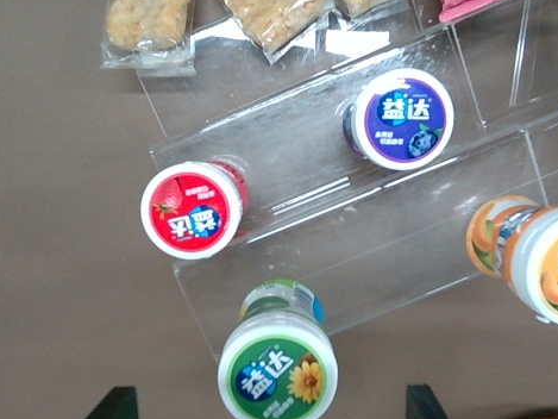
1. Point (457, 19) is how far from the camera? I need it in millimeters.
About 357 millimeters.
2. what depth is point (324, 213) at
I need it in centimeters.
It's roughly 28.0 centimeters from the lens.
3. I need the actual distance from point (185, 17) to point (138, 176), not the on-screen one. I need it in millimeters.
That's roughly 145 millimeters.
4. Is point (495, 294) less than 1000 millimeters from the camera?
Yes.
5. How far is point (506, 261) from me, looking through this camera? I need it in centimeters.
I'd estimate 21.6 centimeters.
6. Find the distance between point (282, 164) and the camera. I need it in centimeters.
Roughly 41.8 centimeters from the viewpoint.
